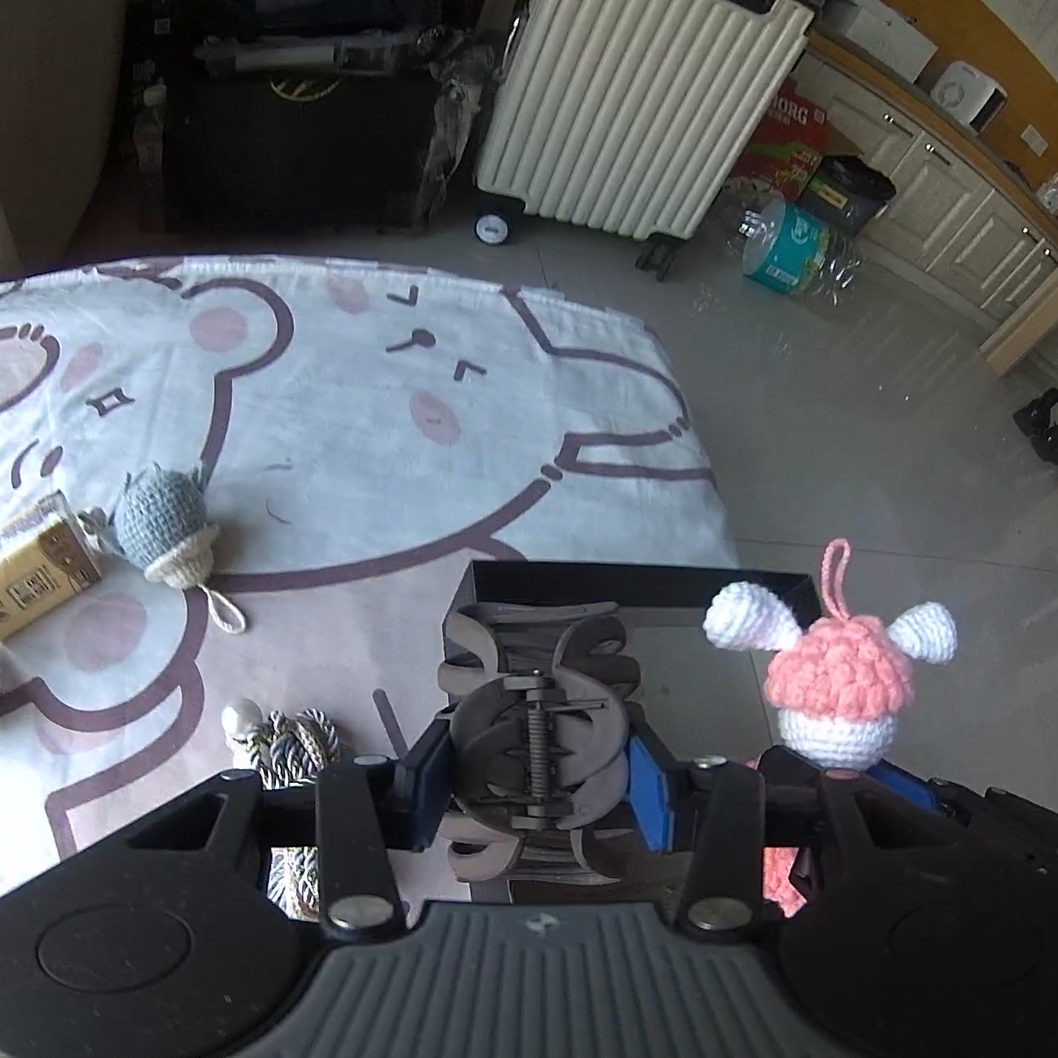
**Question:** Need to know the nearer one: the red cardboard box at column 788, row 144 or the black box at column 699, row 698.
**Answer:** Between the red cardboard box at column 788, row 144 and the black box at column 699, row 698, the one closer to the camera is the black box.

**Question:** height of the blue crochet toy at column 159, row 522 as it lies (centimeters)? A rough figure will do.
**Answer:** The blue crochet toy at column 159, row 522 rises 5 cm from the work surface.

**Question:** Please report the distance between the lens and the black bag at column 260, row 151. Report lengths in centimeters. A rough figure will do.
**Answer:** The black bag at column 260, row 151 is at a depth of 53 cm.

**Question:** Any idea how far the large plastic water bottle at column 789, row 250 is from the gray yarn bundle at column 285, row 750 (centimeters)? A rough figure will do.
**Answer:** Measured in 3D, the distance from the large plastic water bottle at column 789, row 250 to the gray yarn bundle at column 285, row 750 is 107 cm.

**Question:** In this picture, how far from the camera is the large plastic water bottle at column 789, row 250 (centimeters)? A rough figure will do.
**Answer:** The estimated depth of the large plastic water bottle at column 789, row 250 from the camera is 88 cm.

